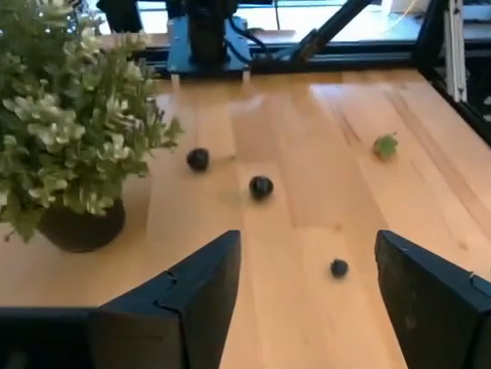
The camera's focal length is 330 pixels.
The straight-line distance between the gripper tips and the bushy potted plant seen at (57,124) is 6.0 in.
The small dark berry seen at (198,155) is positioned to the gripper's left.
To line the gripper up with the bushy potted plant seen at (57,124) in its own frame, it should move 5.0 in left and 1.1 in up.
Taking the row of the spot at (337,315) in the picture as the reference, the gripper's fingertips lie above it.
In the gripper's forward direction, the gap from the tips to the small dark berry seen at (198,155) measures 10.2 in.
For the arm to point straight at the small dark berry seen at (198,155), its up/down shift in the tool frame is 1.4 in down.
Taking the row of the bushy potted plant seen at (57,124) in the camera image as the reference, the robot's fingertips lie below it.
